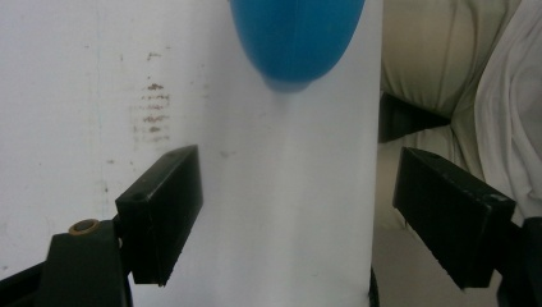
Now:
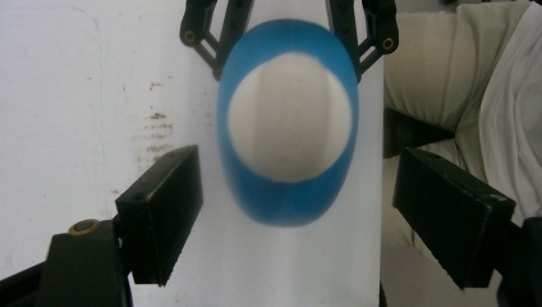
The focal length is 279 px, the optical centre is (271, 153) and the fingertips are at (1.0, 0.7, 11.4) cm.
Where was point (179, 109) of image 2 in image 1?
[176, 80]
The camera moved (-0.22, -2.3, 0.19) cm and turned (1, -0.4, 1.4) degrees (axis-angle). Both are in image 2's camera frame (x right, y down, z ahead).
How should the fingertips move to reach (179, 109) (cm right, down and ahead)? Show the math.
In image 1: (176, 80)
Lens distortion: small
Without the rotation = (176, 80) rotated by (-1, 0.4, -1.4) degrees = (177, 88)
Parallax in y = 88 − 109 = -21 px
Pixels from centre = 88 − 153 = -65 px
Depth = (focal length × move down − pixels from centre × move ahead) ÷ parallax = (279 × (-2.3) − (-65) × 0.19) ÷ (-21) = (-641.7 − (-12.35)) ÷ (-21) = -629.35 ÷ (-21) = 30.0 cm
Right of the camera = (x − centre x) × depth ÷ focal length = (179 − 271) × 30.0 ÷ 279 = -9.9 cm
Down from the camera = (y − centre y) × depth ÷ focal length = (109 − 153) × 30.0 ÷ 279 = -4.7 cm
Offset = (right, down, depth) − fingertips = (-9.9, -4.7, 30.0) − (1.0, 0.7, 11.4) = (-10.9, -5.4, 18.6) cm
Would the fingertips close on that exact spot? no
